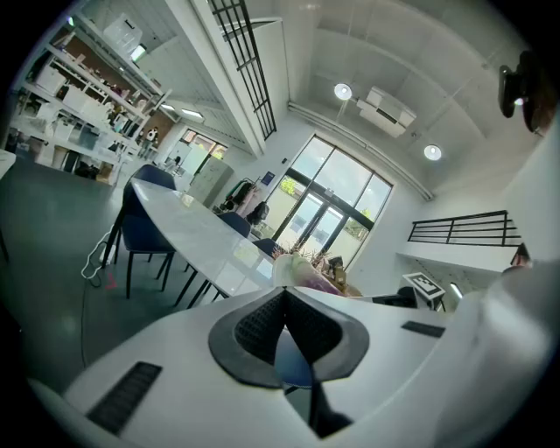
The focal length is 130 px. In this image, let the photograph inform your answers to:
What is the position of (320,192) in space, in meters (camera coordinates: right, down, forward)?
(1.300, -1.034, 4.313)

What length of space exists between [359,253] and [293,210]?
2.58 metres

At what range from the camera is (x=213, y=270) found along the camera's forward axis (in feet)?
1.43

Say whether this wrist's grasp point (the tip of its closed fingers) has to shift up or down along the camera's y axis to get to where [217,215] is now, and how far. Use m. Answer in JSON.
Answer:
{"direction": "up", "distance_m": 0.121}

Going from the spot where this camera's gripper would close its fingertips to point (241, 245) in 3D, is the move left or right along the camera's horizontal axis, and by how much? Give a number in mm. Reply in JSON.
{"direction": "left", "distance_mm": 287}

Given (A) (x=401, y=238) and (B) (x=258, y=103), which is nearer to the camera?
(B) (x=258, y=103)

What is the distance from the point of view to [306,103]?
12.999ft

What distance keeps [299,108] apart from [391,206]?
477.0 centimetres

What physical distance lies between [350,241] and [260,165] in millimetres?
4006

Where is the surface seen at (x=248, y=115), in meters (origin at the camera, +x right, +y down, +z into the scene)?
(-0.820, -2.656, 2.681)

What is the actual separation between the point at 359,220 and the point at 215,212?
4892 mm

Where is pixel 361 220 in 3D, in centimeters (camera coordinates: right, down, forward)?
(269.1, -8.5, 408.2)

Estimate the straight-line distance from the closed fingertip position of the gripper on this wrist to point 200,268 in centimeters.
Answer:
41.7

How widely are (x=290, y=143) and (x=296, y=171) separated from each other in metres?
1.07

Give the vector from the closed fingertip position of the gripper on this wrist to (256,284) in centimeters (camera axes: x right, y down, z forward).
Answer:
(-11.9, 22.0, 43.3)

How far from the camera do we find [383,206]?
3.96 meters

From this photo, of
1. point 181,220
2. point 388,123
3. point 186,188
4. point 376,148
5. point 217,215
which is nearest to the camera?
point 181,220

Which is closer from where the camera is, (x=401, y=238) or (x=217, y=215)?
(x=217, y=215)

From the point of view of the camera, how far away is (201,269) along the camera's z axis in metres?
0.39

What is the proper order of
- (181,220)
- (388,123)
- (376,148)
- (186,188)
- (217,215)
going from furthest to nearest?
1. (186,188)
2. (376,148)
3. (388,123)
4. (217,215)
5. (181,220)

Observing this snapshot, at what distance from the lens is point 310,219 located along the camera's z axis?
4314 mm

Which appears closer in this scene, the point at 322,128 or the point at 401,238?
the point at 401,238

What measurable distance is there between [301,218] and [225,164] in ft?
10.23

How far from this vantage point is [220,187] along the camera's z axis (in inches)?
169.83

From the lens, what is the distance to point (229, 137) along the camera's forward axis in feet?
14.59

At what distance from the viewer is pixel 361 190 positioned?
419.8 centimetres

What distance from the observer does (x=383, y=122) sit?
2772 mm
